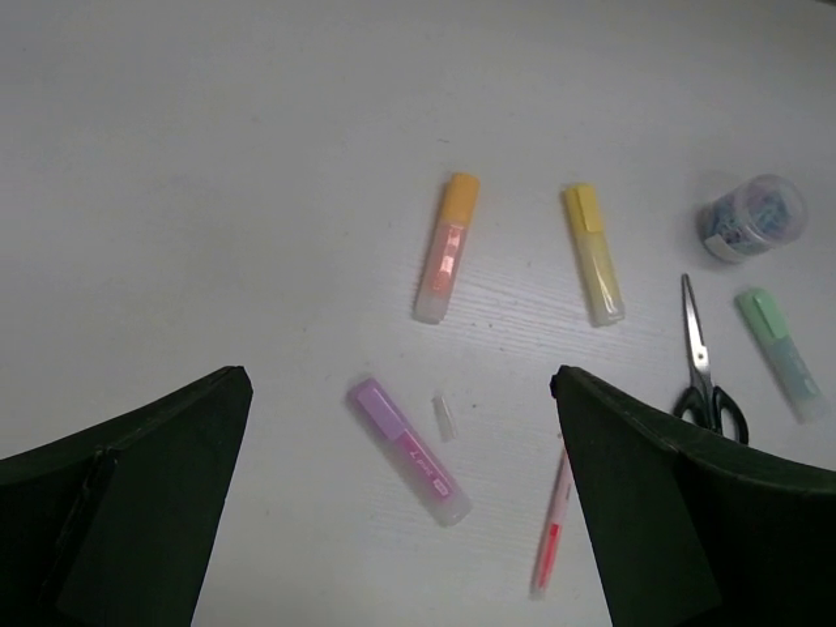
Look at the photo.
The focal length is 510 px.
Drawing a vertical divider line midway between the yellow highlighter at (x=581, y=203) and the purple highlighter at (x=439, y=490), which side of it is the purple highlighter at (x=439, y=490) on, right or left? left
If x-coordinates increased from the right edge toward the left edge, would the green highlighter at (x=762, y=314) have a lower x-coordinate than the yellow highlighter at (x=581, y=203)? yes
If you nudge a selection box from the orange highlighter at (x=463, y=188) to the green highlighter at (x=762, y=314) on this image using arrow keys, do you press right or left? right
